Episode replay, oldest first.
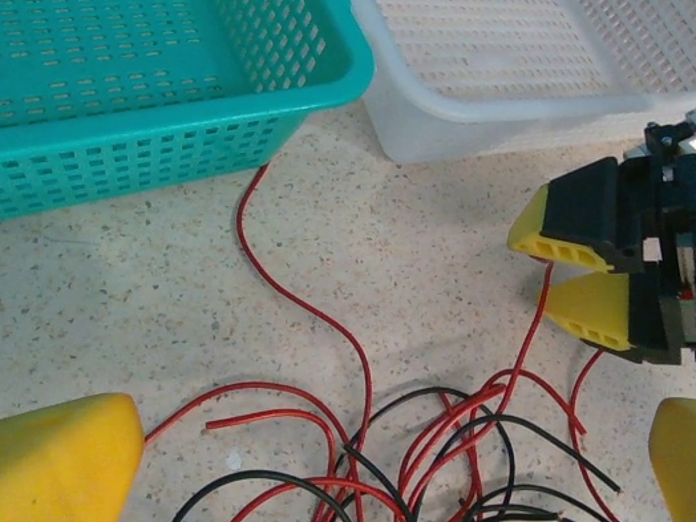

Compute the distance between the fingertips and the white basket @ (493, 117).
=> 21.8 cm.
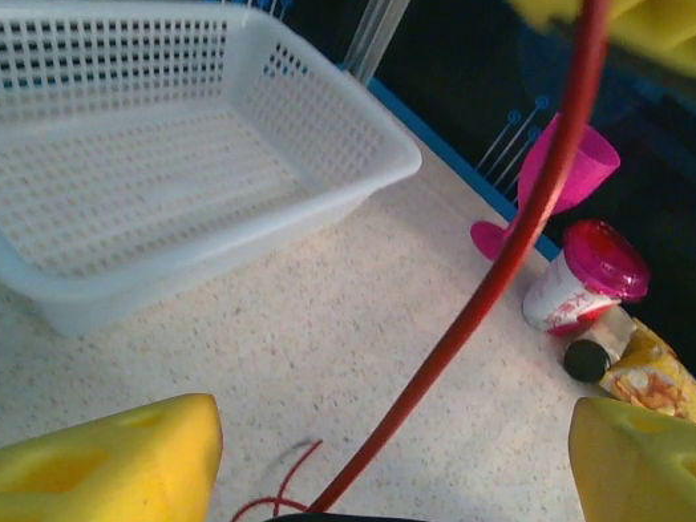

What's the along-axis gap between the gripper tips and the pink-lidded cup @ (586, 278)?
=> I'd say 34.5 cm.
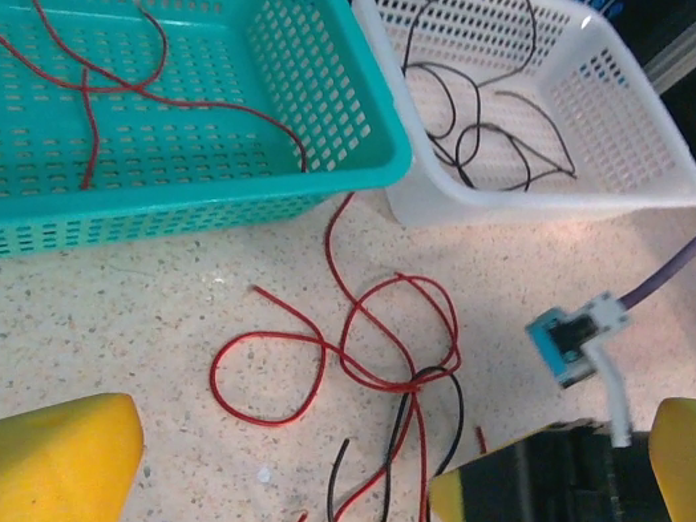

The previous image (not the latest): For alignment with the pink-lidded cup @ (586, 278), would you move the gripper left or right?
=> Should be right.
